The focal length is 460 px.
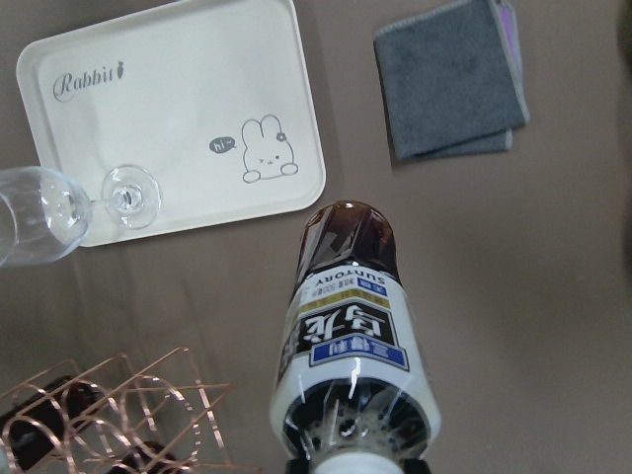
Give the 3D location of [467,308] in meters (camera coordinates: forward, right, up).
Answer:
(0.477, 0.157, -0.076)

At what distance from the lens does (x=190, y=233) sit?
1.651 feet

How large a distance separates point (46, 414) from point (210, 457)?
0.190 meters

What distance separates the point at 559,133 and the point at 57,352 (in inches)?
23.89

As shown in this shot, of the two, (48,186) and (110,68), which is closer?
(48,186)

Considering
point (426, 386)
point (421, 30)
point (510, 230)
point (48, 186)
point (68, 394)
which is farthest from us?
point (68, 394)

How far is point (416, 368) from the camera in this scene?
16.0 cm

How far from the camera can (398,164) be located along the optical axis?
18.10 inches

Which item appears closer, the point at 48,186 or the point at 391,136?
the point at 48,186

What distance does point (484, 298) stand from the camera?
472 millimetres

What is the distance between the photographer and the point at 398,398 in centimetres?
14.8

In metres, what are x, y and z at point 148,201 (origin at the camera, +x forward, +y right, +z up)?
(0.501, -0.185, 0.037)

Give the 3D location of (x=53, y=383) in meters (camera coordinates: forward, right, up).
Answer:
(0.534, -0.309, -0.174)

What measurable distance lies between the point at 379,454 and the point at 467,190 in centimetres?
36.1

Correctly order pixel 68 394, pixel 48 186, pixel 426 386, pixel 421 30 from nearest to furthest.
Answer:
pixel 426 386 → pixel 48 186 → pixel 421 30 → pixel 68 394

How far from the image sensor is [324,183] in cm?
46.7

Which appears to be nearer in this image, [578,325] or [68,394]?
[578,325]

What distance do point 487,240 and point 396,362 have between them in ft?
1.118

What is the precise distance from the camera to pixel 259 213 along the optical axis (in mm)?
484

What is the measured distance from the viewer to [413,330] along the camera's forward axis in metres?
0.183

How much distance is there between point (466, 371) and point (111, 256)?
415mm

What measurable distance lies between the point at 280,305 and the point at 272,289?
0.020 metres

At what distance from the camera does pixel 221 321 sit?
1.695ft
